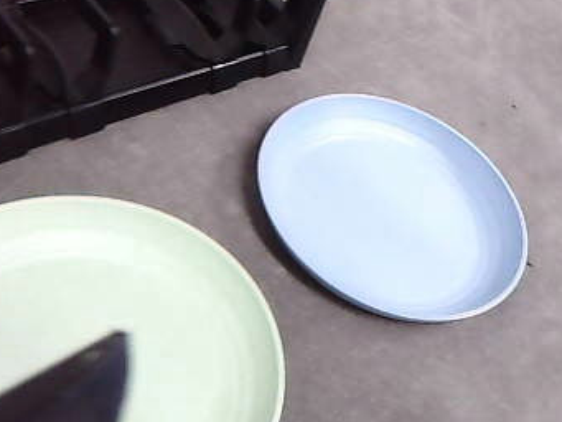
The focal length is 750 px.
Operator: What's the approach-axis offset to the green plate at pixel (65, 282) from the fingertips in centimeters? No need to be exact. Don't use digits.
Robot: twenty-five centimetres
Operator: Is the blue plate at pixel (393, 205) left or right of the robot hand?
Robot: right
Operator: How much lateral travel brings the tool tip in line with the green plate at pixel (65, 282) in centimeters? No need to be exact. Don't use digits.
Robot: sixteen centimetres to the left
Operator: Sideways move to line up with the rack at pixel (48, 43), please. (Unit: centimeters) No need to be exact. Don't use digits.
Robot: twenty centimetres to the left
